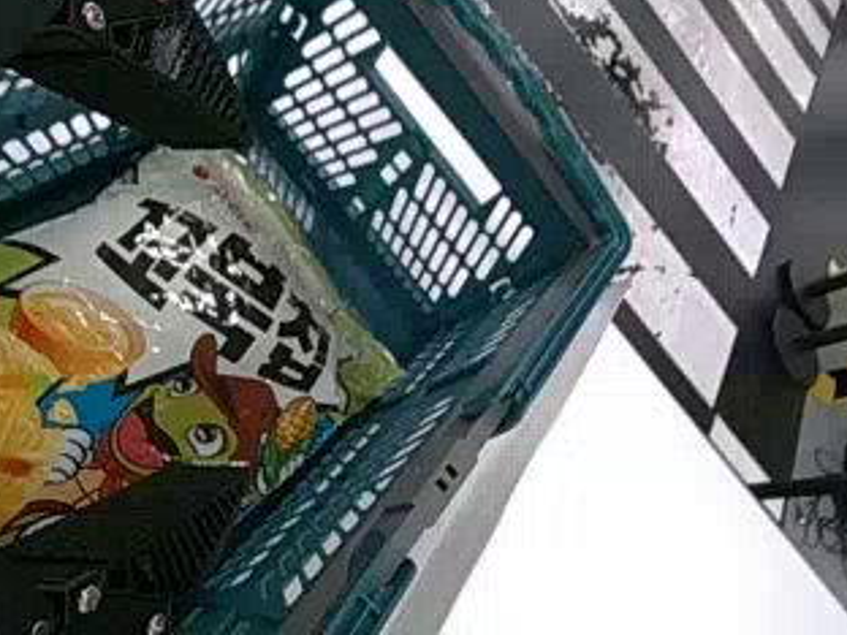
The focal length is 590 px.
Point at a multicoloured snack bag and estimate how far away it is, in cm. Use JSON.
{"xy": [177, 348], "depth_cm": 24.1}
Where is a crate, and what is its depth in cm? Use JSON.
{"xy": [422, 156], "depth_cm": 29.7}
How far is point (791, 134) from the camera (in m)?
3.17
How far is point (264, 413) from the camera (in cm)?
25.6
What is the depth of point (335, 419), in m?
0.28
